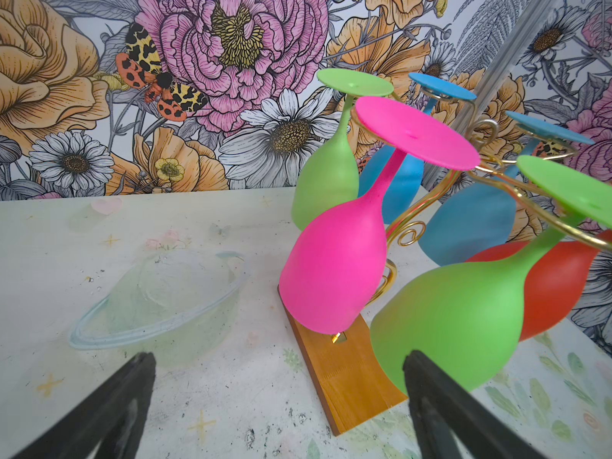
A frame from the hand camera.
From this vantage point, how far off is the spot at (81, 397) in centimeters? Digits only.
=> 28.3
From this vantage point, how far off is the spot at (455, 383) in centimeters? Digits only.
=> 8.4
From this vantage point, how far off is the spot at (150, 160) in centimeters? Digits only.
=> 51.0
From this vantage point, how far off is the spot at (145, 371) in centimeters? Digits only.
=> 8.3
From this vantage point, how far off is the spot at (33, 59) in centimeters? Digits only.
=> 33.6
